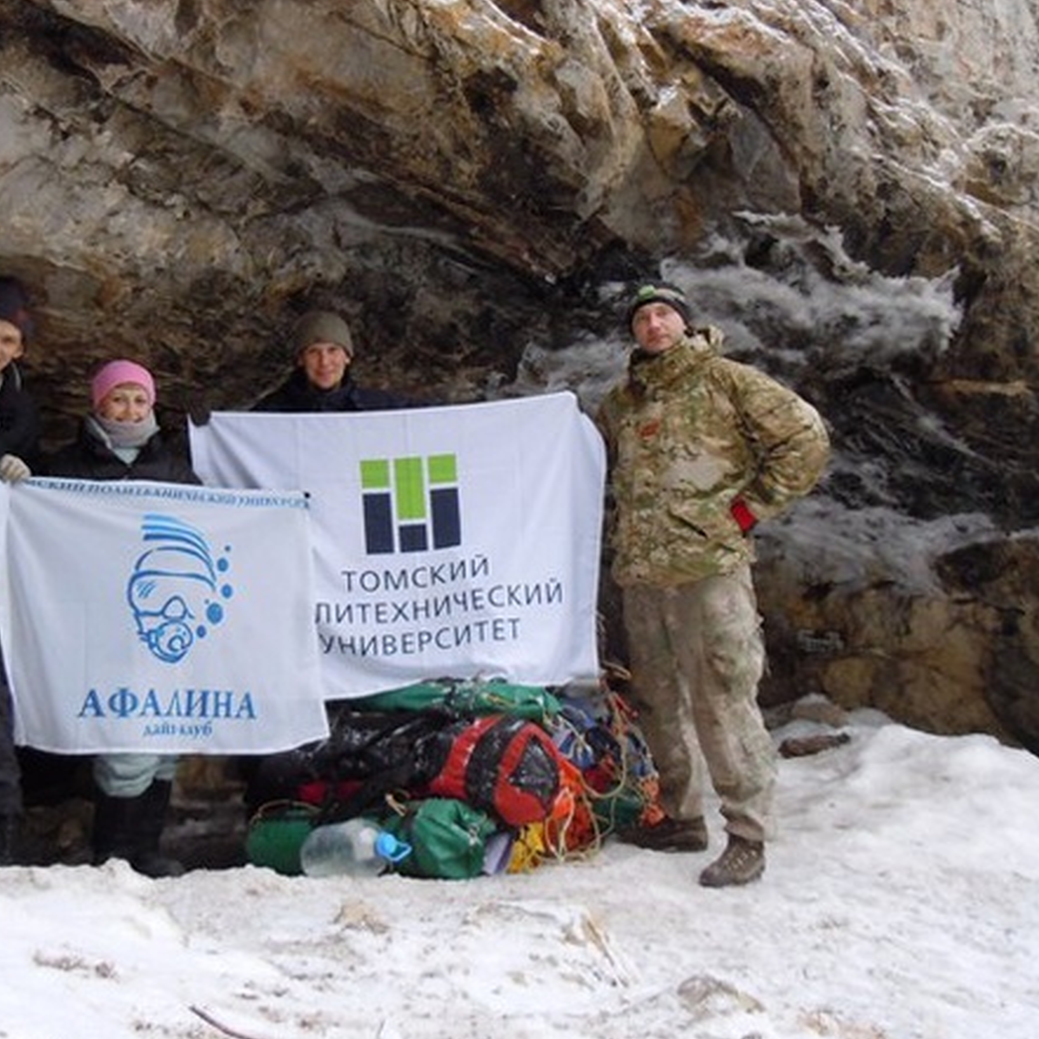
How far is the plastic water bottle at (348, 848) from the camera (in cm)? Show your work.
Edge pixels: (299, 850), (410, 848)
Actual size ≈ 37.0 cm
Size in pixels = √((410 - 299)² + (850 - 848)²) = 111 px
Focal length ≈ 1420 px
Depth = focal length · actual size / size in pixels = 1420 · 37.0 / 111 = 473.3 cm
